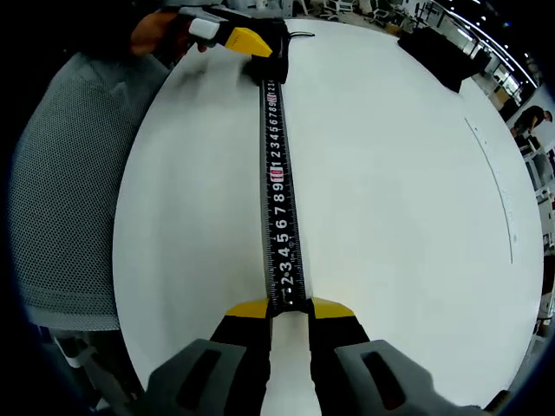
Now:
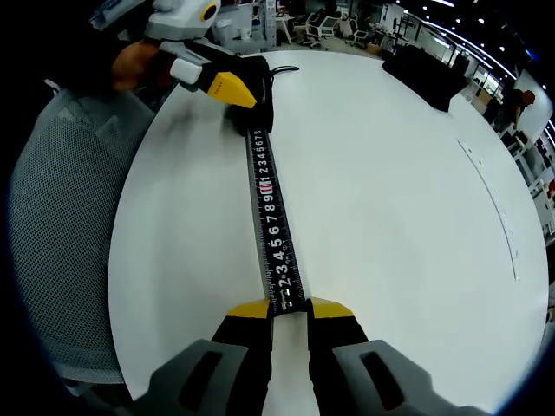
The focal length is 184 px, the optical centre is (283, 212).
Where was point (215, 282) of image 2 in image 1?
[220, 212]
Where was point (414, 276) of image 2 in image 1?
[414, 229]
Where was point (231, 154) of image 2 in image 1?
[245, 102]
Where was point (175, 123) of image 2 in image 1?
[187, 78]
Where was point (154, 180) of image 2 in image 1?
[167, 125]
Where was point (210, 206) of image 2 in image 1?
[221, 144]
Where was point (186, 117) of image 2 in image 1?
[198, 72]
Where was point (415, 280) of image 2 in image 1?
[415, 234]
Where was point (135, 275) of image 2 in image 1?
[141, 212]
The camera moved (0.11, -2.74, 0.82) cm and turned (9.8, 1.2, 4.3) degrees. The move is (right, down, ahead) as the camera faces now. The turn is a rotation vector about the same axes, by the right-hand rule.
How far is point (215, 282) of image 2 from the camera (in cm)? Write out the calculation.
Same point in image 1: (220, 212)
Lens distortion: too large to triangulate
Estimated depth ~ 13.3 cm
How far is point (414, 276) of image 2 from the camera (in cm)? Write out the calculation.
Same point in image 1: (414, 229)
Lens distortion: too large to triangulate
Estimated depth ~ 13.0 cm
